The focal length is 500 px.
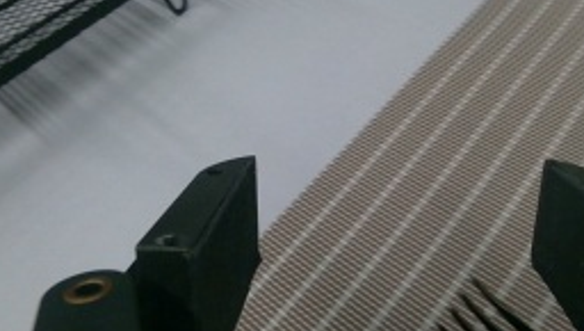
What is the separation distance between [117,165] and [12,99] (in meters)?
0.076

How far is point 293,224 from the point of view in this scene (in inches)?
6.96

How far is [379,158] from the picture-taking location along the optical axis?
185mm

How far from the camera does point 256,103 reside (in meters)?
0.213

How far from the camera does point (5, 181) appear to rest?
0.216 m

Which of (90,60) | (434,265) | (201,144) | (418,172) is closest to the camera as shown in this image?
(434,265)

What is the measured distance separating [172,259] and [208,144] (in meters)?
0.138

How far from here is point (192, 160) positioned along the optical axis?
20.3cm

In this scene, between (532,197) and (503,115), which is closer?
(532,197)

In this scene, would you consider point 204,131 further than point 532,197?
Yes

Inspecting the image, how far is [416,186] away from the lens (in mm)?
176

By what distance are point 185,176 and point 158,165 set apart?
0.046 feet

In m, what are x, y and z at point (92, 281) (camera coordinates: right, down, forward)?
(-0.026, 0.015, 0.070)

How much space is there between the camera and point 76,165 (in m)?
0.213

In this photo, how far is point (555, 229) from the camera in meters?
0.087

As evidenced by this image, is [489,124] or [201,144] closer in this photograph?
[489,124]

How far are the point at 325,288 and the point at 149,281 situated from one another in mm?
98

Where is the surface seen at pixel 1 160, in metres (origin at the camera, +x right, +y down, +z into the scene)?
(-0.121, -0.002, 0.223)

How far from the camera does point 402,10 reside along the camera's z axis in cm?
23.0

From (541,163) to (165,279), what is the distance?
0.485 ft

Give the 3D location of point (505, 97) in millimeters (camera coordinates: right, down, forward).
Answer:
(86, -27, 190)

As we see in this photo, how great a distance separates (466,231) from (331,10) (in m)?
0.131

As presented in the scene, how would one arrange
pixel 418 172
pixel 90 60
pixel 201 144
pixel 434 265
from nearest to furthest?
pixel 434 265 < pixel 418 172 < pixel 201 144 < pixel 90 60
